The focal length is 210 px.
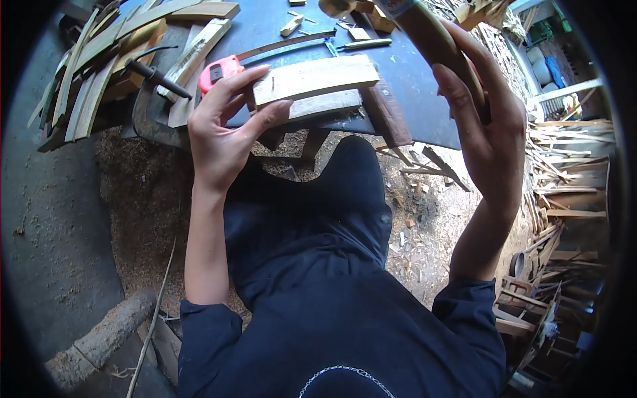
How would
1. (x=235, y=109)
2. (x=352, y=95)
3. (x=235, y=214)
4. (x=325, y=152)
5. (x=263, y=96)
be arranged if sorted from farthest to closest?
(x=325, y=152), (x=235, y=214), (x=352, y=95), (x=235, y=109), (x=263, y=96)

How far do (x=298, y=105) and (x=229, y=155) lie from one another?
120 mm

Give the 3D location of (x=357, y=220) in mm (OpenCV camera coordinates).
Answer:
(100, 48, 467)

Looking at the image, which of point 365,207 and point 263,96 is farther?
point 365,207

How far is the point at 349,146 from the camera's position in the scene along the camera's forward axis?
57.5 cm

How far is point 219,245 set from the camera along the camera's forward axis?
26.5 cm

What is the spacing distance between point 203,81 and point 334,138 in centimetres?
82.2

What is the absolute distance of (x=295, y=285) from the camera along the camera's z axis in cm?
36.1

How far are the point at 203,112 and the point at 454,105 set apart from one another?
0.22 metres

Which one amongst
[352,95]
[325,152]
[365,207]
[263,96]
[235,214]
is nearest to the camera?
[263,96]

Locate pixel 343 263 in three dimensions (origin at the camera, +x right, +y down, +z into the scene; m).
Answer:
(0.062, 0.134, 0.416)

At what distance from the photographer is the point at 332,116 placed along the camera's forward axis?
0.910 feet

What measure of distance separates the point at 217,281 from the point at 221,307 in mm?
47

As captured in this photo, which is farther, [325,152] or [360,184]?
[325,152]

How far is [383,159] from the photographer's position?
106.5 centimetres

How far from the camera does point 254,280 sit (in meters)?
0.38

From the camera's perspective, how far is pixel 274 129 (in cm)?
55.7

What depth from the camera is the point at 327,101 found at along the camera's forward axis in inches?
10.20

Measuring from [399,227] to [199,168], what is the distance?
1094 millimetres

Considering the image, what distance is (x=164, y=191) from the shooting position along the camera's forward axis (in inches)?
32.40

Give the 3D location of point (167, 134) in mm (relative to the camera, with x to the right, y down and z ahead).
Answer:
(-203, -90, 218)

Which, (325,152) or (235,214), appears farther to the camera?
(325,152)

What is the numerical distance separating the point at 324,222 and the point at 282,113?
292 millimetres
